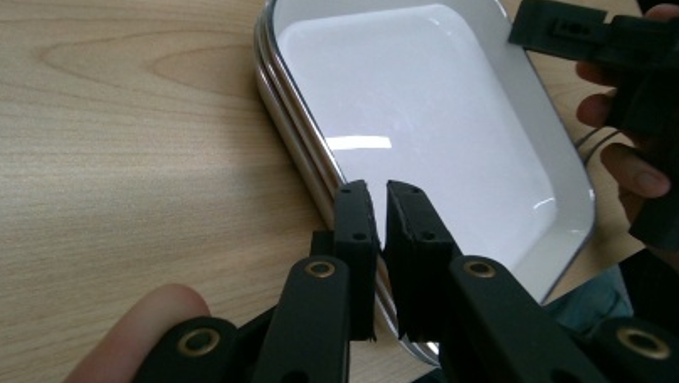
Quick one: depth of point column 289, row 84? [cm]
That's 10.3 cm.

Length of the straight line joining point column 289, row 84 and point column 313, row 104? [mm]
It comes to 39 mm.

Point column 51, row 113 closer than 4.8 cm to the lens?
No

